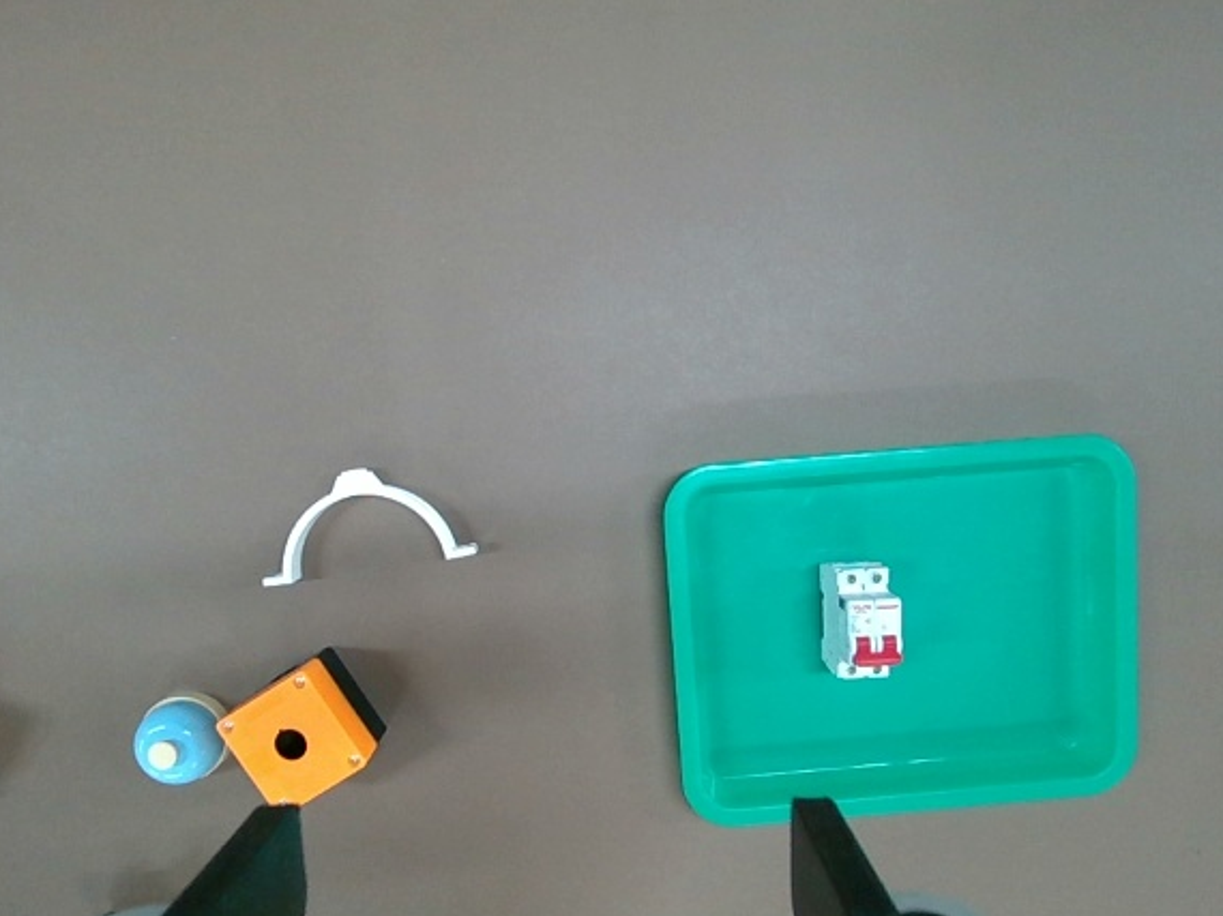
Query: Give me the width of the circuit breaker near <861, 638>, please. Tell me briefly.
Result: Approximately 5.3 cm.
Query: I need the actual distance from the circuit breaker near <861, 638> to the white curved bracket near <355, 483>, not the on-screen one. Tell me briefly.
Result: Roughly 35.7 cm.
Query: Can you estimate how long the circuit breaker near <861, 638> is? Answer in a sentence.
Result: My estimate is 7.5 cm.
